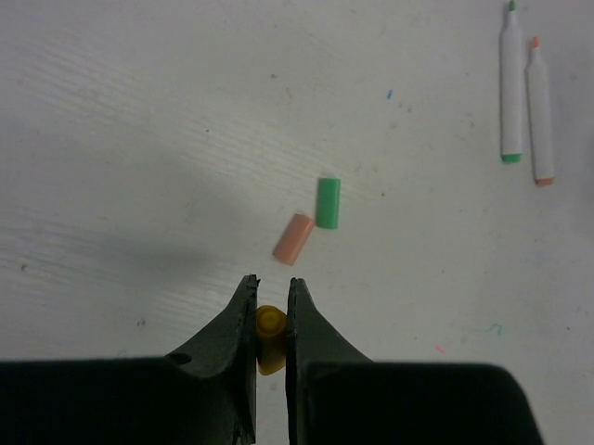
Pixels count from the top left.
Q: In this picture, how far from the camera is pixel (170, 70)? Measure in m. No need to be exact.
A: Approximately 0.18 meters
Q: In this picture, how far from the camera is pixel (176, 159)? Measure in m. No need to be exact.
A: Approximately 0.19 meters
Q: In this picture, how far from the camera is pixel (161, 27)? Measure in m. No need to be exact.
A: Approximately 0.18 meters
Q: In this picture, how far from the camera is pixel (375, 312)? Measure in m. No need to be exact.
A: Approximately 0.25 meters
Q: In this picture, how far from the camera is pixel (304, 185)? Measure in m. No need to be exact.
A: Approximately 0.22 meters
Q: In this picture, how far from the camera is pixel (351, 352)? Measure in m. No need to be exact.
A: Approximately 0.08 meters
